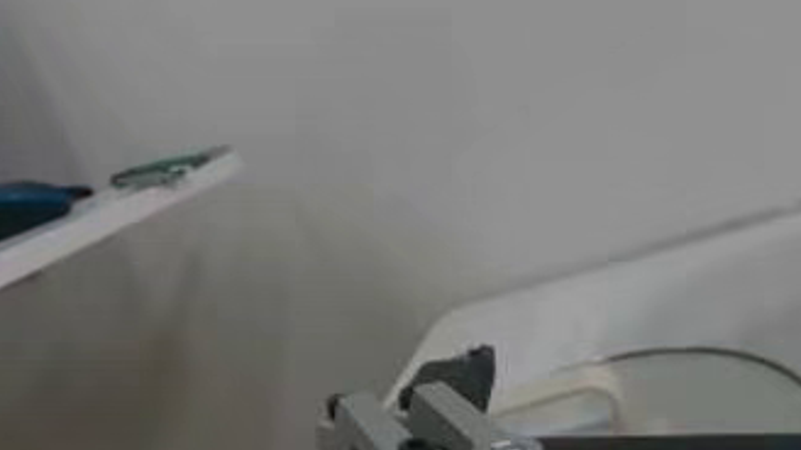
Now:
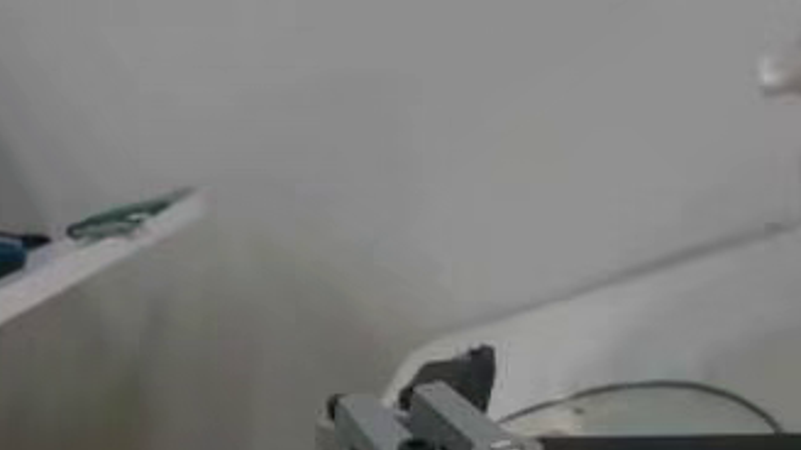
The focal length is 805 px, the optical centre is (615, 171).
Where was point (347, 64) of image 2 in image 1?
[386, 27]
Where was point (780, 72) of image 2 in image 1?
out of view
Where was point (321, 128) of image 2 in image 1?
[358, 90]
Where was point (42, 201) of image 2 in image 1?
[84, 156]
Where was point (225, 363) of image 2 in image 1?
[258, 322]
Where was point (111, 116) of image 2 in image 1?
[152, 73]
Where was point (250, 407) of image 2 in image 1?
[281, 366]
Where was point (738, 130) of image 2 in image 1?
[777, 103]
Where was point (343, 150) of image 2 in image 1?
[379, 113]
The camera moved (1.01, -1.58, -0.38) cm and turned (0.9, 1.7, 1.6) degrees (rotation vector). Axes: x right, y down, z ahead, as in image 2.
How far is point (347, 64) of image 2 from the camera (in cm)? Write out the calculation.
In image 1: (386, 27)
Lens distortion: small
With the camera's turn undone = (386, 27) rotated by (-0.9, -1.7, -1.6) degrees = (357, 46)
Shift in y = 46 - 64 = -18 px
Pixels from centre = 46 - 171 = -125 px
Depth = (focal length * move down - pixels from centre * move ahead) / shift = (805 * (-1.58) - (-125) * (-0.38)) / (-18) = (-1271.9 - 47.5) / (-18) = -1319.4 / (-18) = 73.3 cm
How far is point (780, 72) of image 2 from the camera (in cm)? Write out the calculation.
In image 1: out of view, so can't triangulate
Depth by eye: about 38.6 cm
